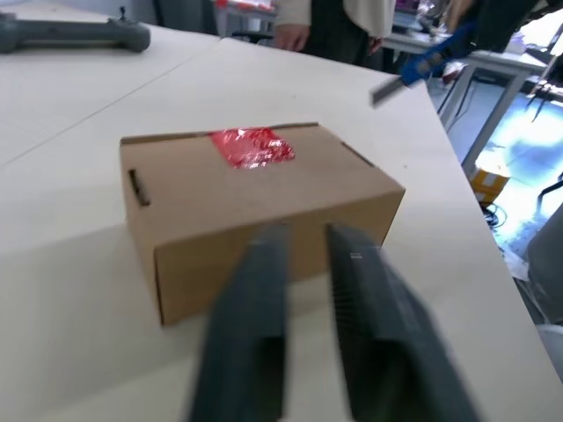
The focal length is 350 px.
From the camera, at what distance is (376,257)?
0.074 meters

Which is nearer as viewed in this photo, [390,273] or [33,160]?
[390,273]

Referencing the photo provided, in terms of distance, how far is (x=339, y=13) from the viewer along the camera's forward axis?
0.885m

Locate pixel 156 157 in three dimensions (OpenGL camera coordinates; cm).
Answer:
(-7.8, 3.4, -21.5)

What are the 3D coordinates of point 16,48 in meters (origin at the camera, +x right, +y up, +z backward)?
(-0.401, 0.249, -0.518)

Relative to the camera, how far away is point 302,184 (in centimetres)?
21.3

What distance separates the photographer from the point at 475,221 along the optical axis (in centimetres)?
34.3

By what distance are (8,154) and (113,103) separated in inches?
5.71

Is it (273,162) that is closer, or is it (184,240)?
(184,240)

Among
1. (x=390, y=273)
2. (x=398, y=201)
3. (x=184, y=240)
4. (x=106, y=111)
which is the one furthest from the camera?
(x=106, y=111)

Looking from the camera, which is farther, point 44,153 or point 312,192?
point 44,153

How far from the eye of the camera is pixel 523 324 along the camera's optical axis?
24.8 centimetres

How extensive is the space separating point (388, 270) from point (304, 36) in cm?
96.1

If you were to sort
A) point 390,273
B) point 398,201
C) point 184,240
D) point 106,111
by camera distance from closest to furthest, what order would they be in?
1. point 390,273
2. point 184,240
3. point 398,201
4. point 106,111

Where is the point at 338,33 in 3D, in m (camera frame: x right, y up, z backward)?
(0.146, 0.468, -0.899)

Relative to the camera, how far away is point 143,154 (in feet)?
0.710

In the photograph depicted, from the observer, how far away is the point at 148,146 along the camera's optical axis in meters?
0.226

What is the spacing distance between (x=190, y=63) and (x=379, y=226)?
1.634 feet

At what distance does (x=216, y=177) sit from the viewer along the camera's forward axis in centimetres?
20.6

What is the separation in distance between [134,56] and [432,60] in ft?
1.682

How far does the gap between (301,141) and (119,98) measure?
0.289 metres

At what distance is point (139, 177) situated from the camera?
0.637ft
